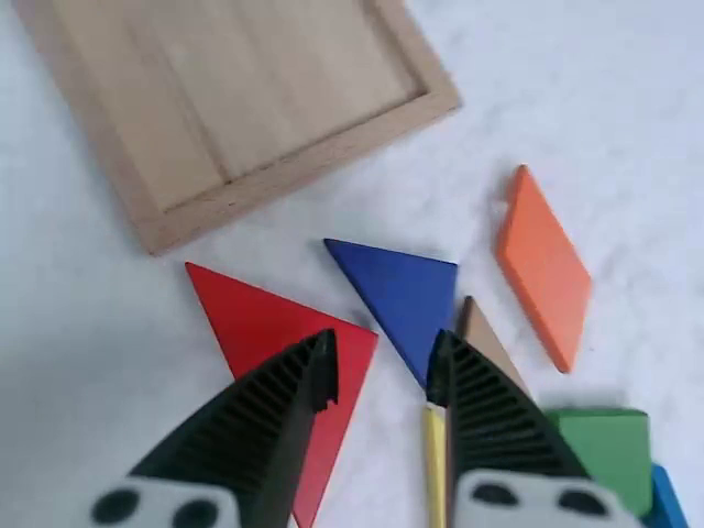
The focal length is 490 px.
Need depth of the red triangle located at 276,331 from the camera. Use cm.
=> Approx. 16.1 cm
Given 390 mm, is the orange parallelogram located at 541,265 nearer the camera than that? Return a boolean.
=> True
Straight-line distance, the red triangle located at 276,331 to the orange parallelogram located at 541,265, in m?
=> Approx. 0.097 m
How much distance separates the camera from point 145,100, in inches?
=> Approx. 6.7 in
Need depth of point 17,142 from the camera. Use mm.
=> Approx. 164 mm
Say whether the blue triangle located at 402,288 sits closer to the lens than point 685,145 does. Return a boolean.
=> True
